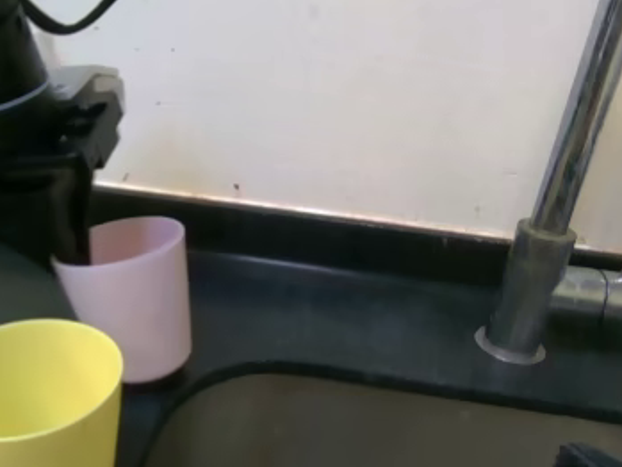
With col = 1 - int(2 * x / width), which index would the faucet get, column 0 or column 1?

Column 0.

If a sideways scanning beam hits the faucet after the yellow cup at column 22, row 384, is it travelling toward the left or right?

Right.

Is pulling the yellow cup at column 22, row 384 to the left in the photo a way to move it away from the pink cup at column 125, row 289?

Yes.

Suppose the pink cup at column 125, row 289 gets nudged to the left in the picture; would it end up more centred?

No.

